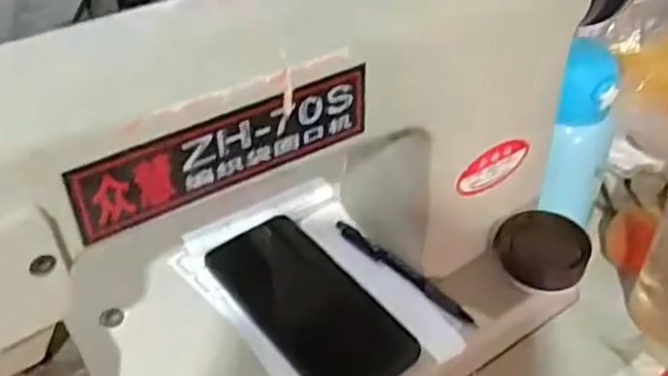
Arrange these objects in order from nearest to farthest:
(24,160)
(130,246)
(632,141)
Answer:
(24,160)
(130,246)
(632,141)

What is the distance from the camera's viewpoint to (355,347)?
54.3 centimetres

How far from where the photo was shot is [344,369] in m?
0.54

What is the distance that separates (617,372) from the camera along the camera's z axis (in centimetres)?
54.3

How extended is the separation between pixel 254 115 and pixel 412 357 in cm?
21.9

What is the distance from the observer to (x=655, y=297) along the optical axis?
0.58 meters

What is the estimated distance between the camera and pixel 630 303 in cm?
59.3

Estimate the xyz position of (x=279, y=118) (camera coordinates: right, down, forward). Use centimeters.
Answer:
(-2.8, -3.6, 36.8)

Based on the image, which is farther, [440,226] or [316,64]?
[440,226]

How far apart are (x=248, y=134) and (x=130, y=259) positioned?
0.24m

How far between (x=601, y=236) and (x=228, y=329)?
1.140 feet

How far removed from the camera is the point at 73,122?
0.30 meters

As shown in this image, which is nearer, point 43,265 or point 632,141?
point 43,265

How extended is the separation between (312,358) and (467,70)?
0.25 m

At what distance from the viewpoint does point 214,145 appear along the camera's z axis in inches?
13.91

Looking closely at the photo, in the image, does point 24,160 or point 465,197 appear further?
point 465,197

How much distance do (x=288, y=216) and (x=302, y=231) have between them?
0.02 metres

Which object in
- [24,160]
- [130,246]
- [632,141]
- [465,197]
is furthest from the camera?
[632,141]

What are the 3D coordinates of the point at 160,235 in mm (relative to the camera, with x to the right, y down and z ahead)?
(-139, 38, 570)

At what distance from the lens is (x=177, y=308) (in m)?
0.52

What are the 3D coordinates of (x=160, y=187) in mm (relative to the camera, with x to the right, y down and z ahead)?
(-85, 0, 347)

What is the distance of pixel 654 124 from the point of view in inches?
26.90

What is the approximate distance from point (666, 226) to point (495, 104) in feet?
0.58
